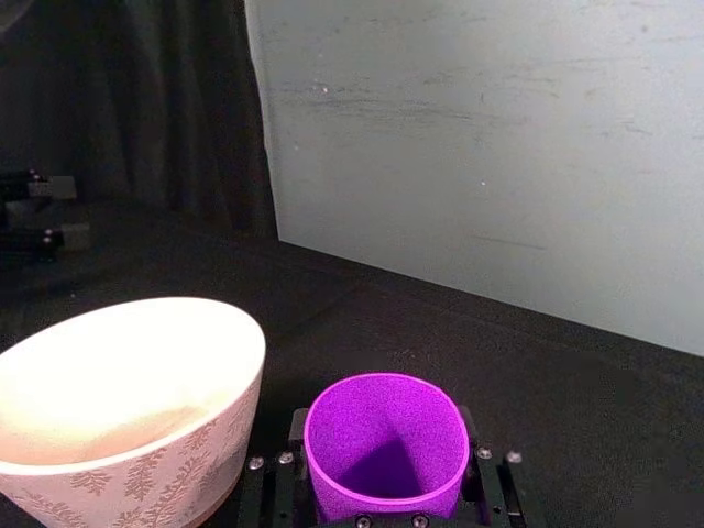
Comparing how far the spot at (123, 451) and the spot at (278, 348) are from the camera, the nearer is the spot at (123, 451).
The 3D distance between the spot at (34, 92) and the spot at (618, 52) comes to 87.1 cm.
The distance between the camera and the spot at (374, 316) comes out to 39.5 cm.
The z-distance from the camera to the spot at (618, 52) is 53.6 cm.
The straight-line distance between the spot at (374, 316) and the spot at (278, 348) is 9.3 cm.
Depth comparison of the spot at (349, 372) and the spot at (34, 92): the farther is the spot at (34, 92).
